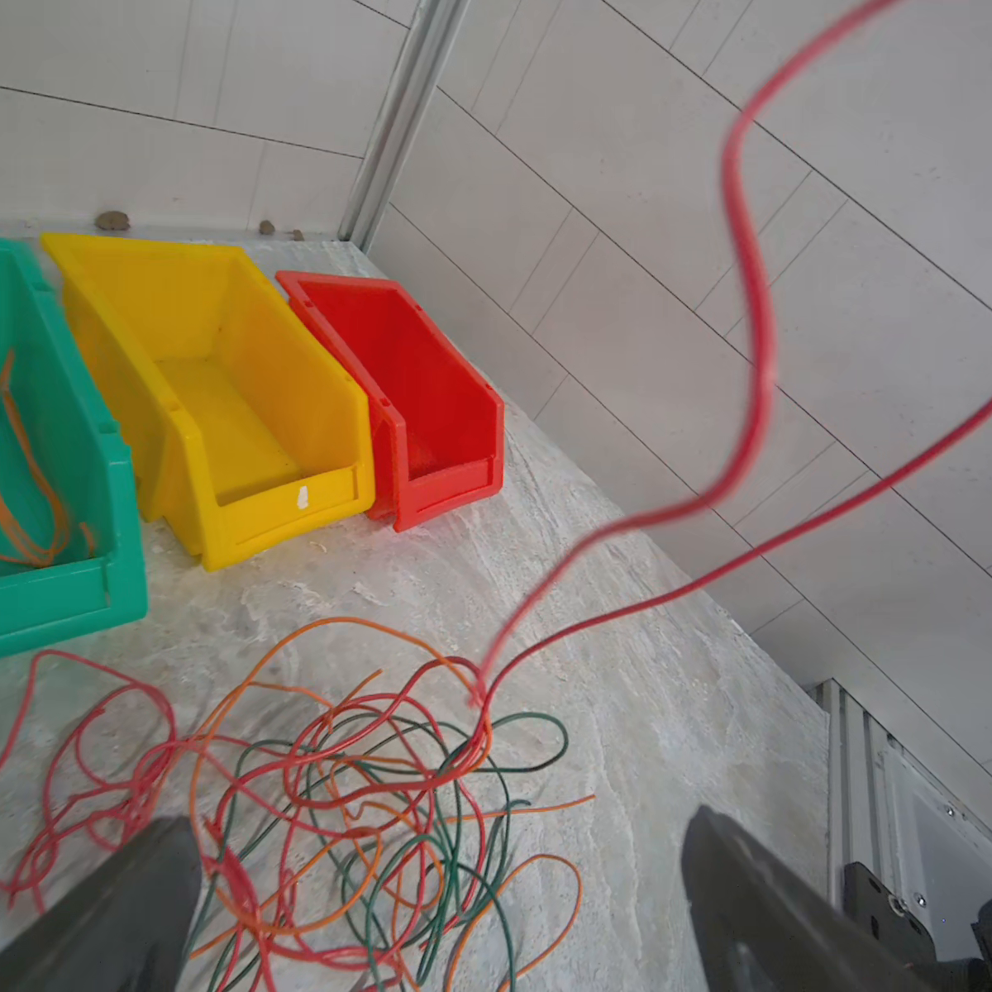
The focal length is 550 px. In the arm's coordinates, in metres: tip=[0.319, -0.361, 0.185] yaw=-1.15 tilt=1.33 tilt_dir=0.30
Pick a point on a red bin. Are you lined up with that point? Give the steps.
Red bin: at (428, 480)
Where the gripper would land if it went straight down: below the picture
Error right in the picture ≈ 0.047 m
Error up in the picture ≈ 0.247 m
Picture right, in the arm's axes = (cos(yaw), sin(yaw)) = (cos(-1.15), sin(-1.15)) = (0.408, -0.913)
Picture up, in the arm's axes = (-sin(yaw), cos(yaw)) = (0.913, 0.408)
Move = error right × picture right + error up × picture up = 0.047 × (0.408, -0.913) + 0.247 × (0.913, 0.408) = (0.245, 0.058) m
Target = tip + move = (0.319, -0.361) + (0.245, 0.058) = (0.564, -0.303) m
Distance to move = √(0.245² + 0.058²) = 0.252 m
Lined up (within 0.02 m)? 0.252 ≥ 0.02, so no
